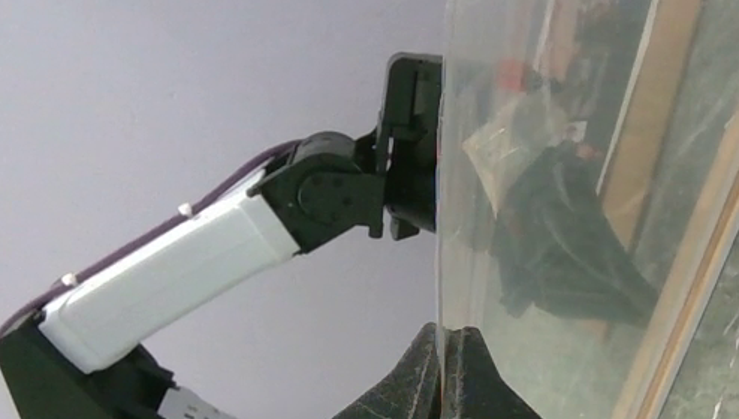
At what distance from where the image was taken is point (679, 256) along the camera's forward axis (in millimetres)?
375

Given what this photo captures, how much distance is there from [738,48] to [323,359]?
64.2 centimetres

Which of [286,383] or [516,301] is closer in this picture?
[516,301]

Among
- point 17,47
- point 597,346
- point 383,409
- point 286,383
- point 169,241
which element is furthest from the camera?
point 286,383

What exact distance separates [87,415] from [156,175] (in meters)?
0.379

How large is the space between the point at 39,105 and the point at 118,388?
1.372ft

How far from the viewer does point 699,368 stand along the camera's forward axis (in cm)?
34.9

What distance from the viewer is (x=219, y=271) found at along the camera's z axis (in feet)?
1.536

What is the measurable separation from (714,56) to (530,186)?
5.41 inches

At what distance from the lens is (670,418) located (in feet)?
1.206

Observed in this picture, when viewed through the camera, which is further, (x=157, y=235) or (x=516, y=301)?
(x=157, y=235)

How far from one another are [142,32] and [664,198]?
620 millimetres

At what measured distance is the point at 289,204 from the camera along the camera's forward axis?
1.487 feet

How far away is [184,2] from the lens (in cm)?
78.6

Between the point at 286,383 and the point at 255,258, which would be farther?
the point at 286,383

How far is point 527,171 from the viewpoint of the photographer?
0.425m

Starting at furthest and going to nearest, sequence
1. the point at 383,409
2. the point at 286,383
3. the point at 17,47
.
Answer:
the point at 286,383, the point at 17,47, the point at 383,409

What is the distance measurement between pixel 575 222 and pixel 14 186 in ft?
2.155

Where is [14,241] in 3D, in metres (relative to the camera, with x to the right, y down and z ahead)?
(-0.400, 0.039, 0.813)

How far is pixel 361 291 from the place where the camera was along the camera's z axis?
0.845 meters

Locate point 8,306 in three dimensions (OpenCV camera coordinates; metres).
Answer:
(-0.414, 0.115, 0.823)

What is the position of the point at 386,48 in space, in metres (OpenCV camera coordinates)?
(0.024, -0.193, 0.806)

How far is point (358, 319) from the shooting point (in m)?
0.851
